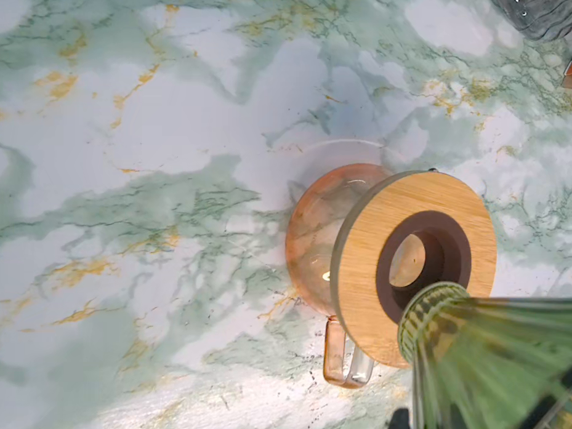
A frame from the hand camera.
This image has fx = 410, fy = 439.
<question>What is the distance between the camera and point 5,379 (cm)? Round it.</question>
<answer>27</answer>
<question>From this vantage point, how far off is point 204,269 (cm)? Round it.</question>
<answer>29</answer>
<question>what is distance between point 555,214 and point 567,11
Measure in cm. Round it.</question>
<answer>18</answer>
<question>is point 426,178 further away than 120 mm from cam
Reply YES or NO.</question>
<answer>YES</answer>
